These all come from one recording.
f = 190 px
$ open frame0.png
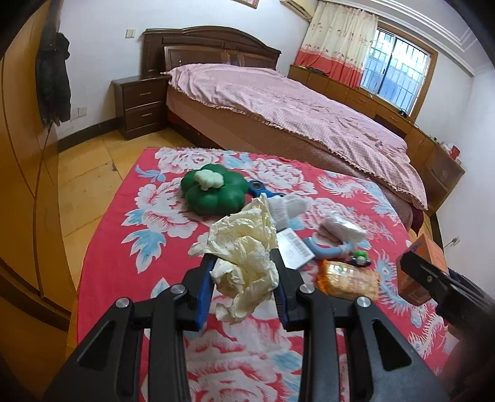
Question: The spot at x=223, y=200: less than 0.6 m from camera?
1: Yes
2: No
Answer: 1: Yes

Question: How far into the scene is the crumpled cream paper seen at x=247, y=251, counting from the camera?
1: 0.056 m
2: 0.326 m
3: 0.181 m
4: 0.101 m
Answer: 4: 0.101 m

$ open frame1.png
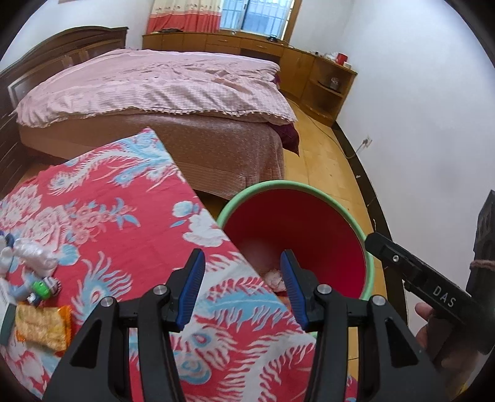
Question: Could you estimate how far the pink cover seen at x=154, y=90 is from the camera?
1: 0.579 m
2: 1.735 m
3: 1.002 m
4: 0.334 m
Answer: 1: 0.579 m

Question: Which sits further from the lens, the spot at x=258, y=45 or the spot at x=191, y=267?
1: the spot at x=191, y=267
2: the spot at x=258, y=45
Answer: 2: the spot at x=258, y=45

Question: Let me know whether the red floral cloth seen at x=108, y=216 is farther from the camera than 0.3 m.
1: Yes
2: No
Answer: 2: No

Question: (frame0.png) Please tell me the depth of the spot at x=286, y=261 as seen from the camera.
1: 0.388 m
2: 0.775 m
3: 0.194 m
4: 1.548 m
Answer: 3: 0.194 m

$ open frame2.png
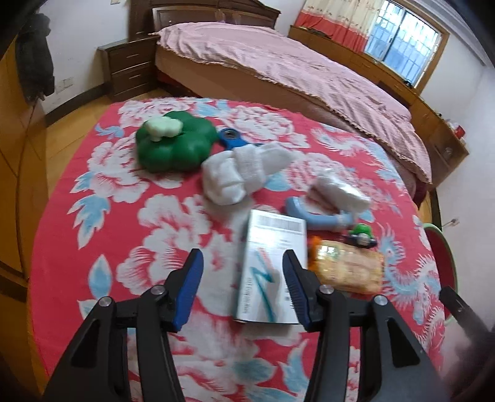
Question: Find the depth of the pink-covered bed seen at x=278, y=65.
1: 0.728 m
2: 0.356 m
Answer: 1: 0.728 m

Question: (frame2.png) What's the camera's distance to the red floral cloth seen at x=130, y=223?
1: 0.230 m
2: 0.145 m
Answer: 2: 0.145 m

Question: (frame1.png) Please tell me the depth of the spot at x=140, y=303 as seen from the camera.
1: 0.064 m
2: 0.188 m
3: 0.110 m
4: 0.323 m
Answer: 1: 0.064 m

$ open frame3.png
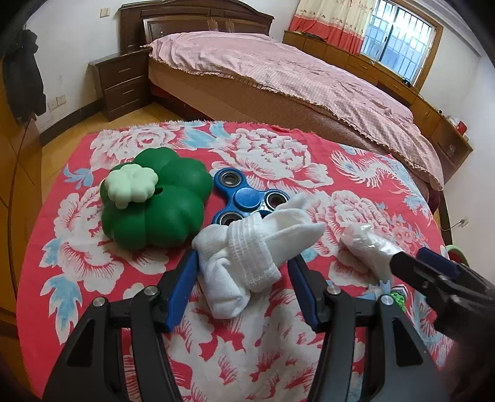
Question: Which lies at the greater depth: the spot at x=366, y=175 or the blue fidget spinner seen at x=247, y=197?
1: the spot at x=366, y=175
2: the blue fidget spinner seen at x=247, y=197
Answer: 1: the spot at x=366, y=175

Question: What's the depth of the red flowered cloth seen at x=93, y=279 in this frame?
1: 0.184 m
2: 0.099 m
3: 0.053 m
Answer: 2: 0.099 m

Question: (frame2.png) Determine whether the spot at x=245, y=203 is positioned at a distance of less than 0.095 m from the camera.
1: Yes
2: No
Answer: 2: No

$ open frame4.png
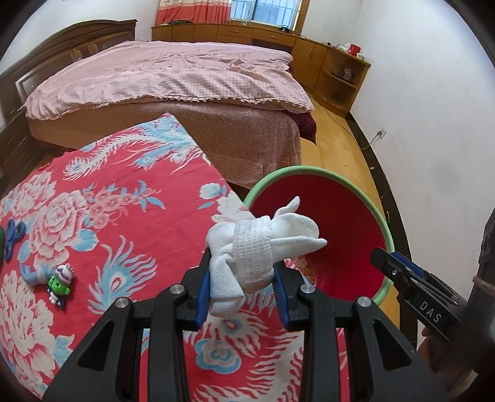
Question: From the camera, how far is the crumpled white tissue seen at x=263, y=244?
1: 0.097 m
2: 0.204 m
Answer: 1: 0.097 m

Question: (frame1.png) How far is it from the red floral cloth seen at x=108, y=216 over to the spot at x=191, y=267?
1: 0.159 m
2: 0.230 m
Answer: 1: 0.159 m

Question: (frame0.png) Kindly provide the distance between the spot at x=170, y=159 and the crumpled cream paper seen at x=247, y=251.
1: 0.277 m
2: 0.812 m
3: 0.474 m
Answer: 1: 0.277 m

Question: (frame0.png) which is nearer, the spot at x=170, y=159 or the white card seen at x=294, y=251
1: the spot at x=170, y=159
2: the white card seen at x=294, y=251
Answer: 2: the white card seen at x=294, y=251

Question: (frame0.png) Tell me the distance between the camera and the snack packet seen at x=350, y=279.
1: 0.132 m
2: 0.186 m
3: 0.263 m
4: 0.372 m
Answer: 2: 0.186 m

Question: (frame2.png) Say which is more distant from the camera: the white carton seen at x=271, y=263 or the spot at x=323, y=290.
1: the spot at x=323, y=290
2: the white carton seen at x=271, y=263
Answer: 2: the white carton seen at x=271, y=263

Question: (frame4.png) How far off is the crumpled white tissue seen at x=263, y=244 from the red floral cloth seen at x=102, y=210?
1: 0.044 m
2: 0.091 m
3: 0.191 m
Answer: 3: 0.191 m

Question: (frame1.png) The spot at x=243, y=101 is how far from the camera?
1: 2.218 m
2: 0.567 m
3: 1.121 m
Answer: 2: 0.567 m

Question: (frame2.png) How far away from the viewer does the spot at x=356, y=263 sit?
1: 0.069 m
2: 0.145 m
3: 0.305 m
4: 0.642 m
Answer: 2: 0.145 m

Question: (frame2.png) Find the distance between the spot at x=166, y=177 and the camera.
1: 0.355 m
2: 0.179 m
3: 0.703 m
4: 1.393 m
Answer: 2: 0.179 m

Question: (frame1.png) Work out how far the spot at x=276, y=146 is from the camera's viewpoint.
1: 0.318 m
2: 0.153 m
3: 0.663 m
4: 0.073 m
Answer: 3: 0.663 m

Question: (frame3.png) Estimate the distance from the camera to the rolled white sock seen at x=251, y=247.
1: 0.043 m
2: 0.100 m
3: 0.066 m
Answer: 2: 0.100 m

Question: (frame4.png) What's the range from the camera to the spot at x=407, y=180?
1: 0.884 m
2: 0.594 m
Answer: 1: 0.884 m

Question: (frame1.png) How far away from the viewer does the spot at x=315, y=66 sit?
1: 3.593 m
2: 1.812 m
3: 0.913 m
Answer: 2: 1.812 m

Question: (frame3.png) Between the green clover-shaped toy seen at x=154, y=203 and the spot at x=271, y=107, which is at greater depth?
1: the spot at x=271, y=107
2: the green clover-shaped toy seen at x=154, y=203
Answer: 1: the spot at x=271, y=107

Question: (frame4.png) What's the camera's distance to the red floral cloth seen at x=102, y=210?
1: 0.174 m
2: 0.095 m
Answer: 1: 0.174 m

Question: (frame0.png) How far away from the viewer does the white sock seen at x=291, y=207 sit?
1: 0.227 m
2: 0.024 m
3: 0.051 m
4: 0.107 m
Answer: 1: 0.227 m

